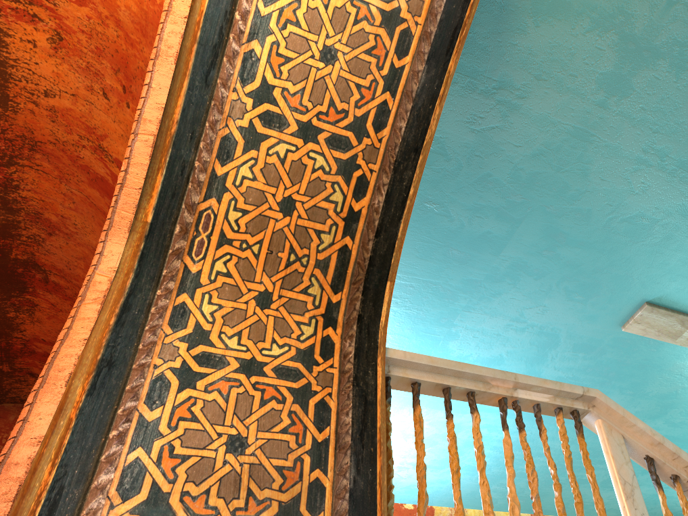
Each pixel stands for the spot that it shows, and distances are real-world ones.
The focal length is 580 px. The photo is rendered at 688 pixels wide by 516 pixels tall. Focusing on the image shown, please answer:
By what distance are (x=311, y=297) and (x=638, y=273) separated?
9.29 ft

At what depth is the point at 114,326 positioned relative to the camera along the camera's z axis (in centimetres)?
243

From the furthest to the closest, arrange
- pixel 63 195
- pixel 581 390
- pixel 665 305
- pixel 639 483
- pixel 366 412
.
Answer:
pixel 639 483 > pixel 63 195 > pixel 665 305 > pixel 581 390 > pixel 366 412

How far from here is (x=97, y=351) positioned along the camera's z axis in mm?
2327

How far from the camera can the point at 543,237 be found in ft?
13.1

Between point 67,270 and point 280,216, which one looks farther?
point 67,270

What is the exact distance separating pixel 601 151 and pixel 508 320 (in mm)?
1658

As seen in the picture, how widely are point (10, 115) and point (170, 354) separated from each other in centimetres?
291

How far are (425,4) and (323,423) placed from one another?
1.91m

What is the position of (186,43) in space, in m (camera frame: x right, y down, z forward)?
(-0.64, -0.88, 2.68)

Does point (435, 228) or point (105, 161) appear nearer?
point (435, 228)

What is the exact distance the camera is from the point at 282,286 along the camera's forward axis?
273 centimetres

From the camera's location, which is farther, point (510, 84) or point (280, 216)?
point (510, 84)

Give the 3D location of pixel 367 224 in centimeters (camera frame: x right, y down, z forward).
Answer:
(11, -16, 286)

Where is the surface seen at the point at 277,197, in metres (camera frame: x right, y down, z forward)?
(-0.29, -0.27, 2.79)

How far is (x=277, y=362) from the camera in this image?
2.50m

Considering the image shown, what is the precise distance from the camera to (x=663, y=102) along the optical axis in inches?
128

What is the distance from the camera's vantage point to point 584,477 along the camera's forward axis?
647cm

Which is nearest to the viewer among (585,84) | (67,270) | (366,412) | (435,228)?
(366,412)

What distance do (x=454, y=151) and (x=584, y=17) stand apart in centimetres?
104

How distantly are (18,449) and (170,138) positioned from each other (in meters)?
1.31

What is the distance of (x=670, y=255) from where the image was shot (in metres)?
4.05

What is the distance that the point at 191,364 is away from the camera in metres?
2.39
